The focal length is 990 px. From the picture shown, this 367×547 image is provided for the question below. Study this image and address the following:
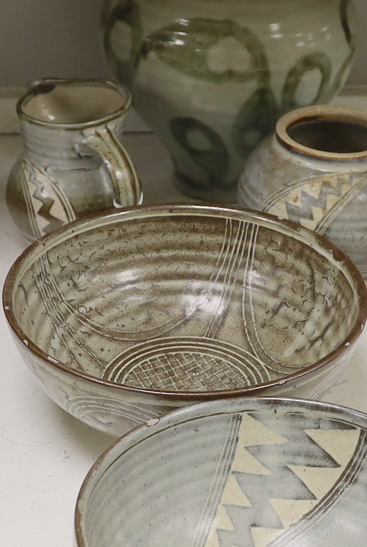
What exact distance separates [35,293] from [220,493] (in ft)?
1.00

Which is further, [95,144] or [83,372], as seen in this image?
[95,144]

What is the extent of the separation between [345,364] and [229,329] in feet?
0.70

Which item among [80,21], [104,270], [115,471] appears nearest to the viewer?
[115,471]

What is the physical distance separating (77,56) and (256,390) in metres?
0.88

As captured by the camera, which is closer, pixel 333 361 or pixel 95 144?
pixel 333 361

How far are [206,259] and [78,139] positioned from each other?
20 cm

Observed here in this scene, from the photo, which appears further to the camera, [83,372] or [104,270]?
[104,270]

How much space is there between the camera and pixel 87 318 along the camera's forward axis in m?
1.07

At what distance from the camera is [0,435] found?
98 centimetres

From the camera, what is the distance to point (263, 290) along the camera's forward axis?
1.09 m

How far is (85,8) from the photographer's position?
1.52 meters

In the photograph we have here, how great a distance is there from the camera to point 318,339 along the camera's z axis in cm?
100

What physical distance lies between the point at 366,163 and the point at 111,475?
0.52 meters

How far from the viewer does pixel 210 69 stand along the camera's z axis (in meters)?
1.22

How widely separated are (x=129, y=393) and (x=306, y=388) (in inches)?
6.1

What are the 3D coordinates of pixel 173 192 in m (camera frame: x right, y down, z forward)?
(-0.01, -0.11, 1.41)

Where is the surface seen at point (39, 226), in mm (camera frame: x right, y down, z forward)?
(-170, -55, 1198)

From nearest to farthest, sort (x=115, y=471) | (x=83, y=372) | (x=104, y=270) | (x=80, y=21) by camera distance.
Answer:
(x=115, y=471) < (x=83, y=372) < (x=104, y=270) < (x=80, y=21)

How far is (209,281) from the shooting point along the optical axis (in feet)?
3.65

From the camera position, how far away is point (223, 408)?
82 cm

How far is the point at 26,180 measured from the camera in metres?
1.19

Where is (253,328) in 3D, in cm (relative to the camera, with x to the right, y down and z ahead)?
(8, 6, 107)
